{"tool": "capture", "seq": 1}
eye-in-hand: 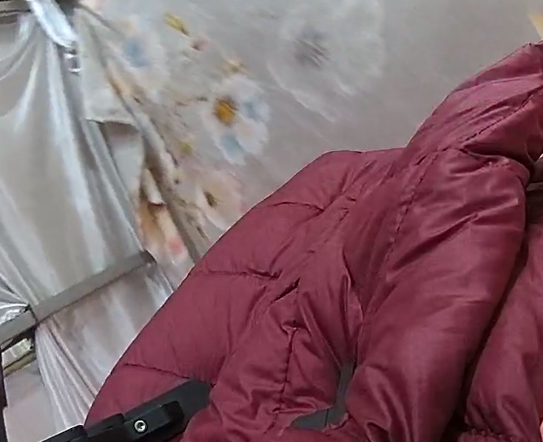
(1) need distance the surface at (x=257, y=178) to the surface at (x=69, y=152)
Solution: 471 millimetres
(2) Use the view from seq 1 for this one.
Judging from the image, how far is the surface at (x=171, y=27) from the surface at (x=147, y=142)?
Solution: 255 millimetres
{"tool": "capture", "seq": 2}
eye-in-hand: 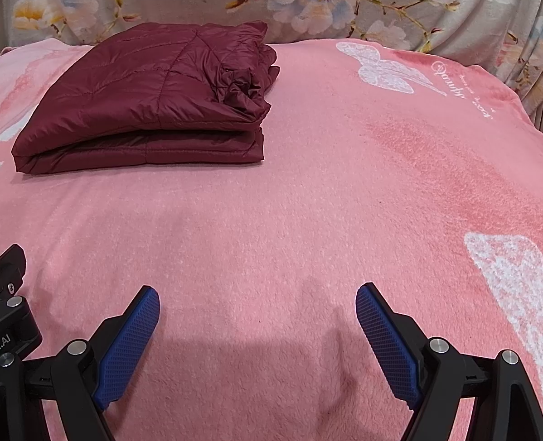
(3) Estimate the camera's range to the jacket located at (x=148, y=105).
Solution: 185 millimetres
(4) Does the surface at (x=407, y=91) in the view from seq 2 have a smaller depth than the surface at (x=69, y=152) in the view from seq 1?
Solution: yes
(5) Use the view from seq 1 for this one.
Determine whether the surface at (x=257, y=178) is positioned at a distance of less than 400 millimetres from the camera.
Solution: no
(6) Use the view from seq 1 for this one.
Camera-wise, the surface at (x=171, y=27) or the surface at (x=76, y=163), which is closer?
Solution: the surface at (x=171, y=27)
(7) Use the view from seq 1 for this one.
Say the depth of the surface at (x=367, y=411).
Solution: 81 millimetres
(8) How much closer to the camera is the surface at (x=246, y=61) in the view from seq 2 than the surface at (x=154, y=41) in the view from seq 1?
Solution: 642 millimetres
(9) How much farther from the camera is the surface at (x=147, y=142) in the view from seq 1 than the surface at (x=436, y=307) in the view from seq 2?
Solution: 836 millimetres
